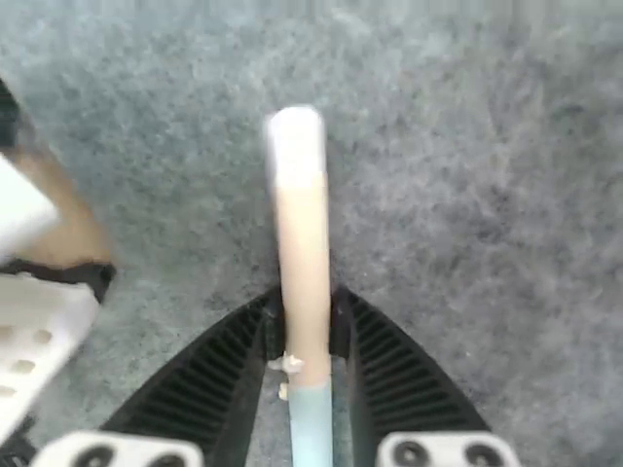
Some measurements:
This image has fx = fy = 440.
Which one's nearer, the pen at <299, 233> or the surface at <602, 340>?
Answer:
pen at <299, 233>
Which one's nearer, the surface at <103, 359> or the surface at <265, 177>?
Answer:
surface at <265, 177>
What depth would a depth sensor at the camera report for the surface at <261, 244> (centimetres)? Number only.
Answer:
14.8
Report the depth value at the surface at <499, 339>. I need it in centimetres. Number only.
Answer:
15.4
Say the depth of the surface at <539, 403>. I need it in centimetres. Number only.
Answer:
16.1
